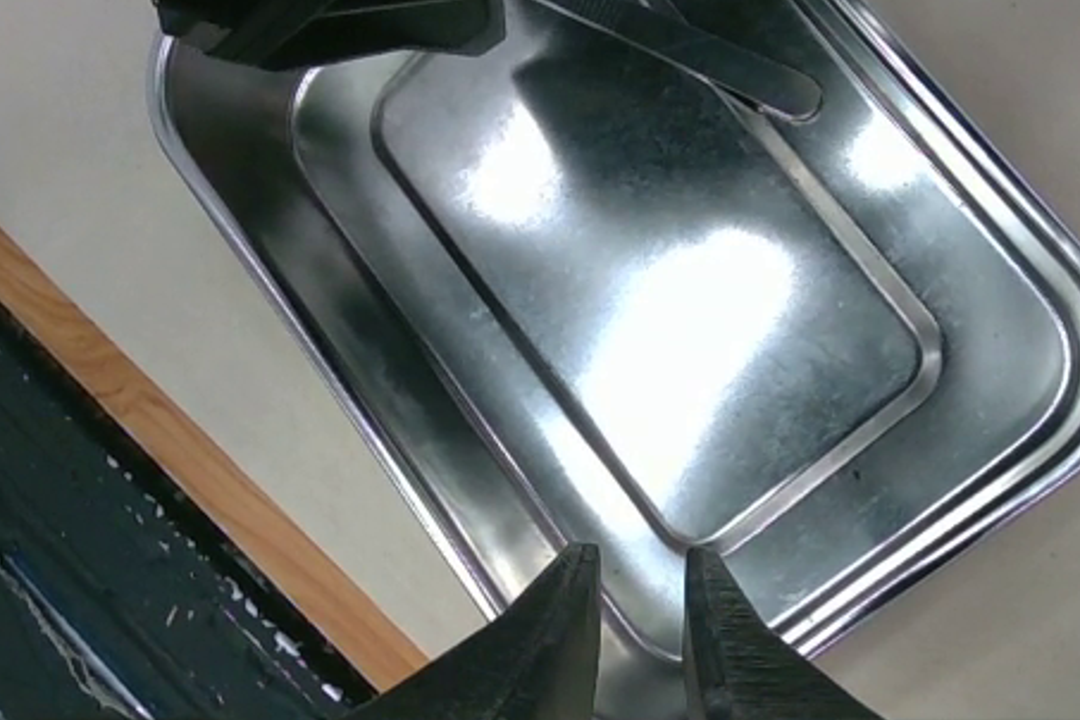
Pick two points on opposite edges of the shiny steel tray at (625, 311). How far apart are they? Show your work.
True size ≈ 16.6 cm
Edges: (365, 434), (906, 60)
Apparent size = sqrt((906 - 365)^2 + (434 - 60)^2) = 658 px
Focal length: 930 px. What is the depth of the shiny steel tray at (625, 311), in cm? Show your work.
Depth = focal length * true size / apparent size = 930 * 16.6 / 658 = 23.5 cm
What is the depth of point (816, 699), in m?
0.085
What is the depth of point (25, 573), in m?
0.348
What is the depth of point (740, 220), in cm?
24.7
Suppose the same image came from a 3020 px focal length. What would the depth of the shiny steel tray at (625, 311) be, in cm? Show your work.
Depth = focal length * true size / apparent size = 3020 * 16.6 / 658 = 76.2 cm
